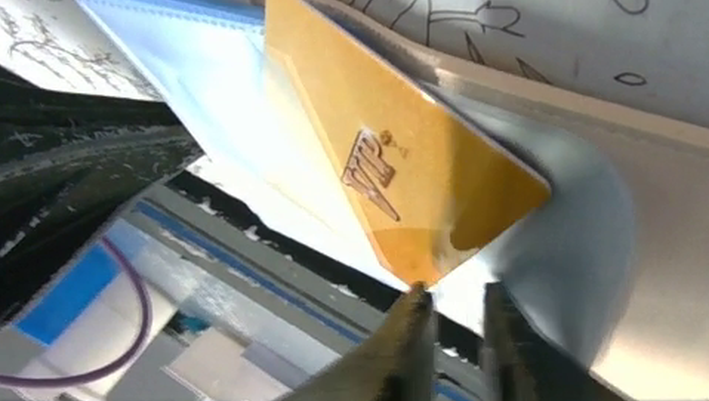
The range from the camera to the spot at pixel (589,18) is 7.8 cm.
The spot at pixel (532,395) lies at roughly 7.8 cm from the camera.
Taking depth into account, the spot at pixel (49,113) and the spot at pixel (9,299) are 5.4 cm apart.
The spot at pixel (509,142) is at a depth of 10.4 cm.
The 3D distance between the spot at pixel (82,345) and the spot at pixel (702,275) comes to 75.5 cm.
